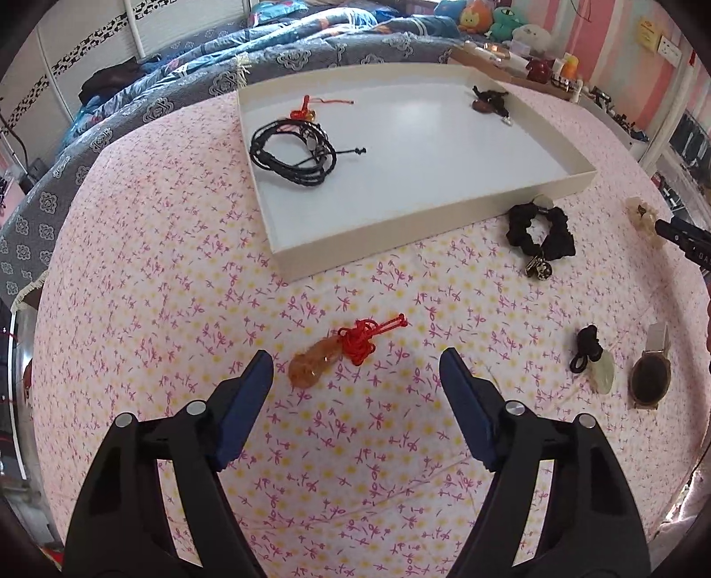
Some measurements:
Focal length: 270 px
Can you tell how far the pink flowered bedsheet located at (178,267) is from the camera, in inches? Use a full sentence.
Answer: From the viewpoint of this photo, the pink flowered bedsheet located at (178,267) is 6.4 inches away.
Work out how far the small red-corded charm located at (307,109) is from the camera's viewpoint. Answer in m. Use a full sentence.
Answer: The range from the camera to the small red-corded charm located at (307,109) is 0.226 metres.
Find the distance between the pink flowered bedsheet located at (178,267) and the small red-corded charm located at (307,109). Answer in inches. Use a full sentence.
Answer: Between the pink flowered bedsheet located at (178,267) and the small red-corded charm located at (307,109), the distance is 7.3 inches.
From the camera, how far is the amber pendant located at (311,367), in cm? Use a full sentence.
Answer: The amber pendant located at (311,367) sits 13.6 centimetres from the camera.
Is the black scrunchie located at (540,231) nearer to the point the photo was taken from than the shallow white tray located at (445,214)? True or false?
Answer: False.
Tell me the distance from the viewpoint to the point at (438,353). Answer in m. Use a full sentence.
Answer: The camera sees the point at (438,353) at a depth of 0.143 metres.
